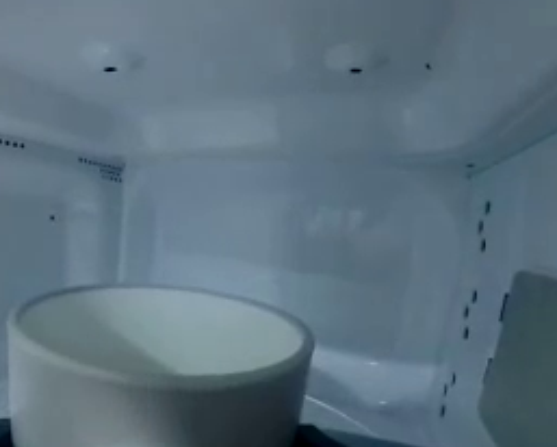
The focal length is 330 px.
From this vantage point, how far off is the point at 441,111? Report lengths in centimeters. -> 20 centimeters.
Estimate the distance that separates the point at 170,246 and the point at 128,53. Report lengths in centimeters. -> 18 centimeters.
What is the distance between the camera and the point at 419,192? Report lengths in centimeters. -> 25 centimeters.
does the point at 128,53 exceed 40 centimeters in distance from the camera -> No.
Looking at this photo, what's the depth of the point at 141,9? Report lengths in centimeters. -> 11 centimeters.
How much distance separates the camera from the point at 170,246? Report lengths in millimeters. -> 282 millimeters.
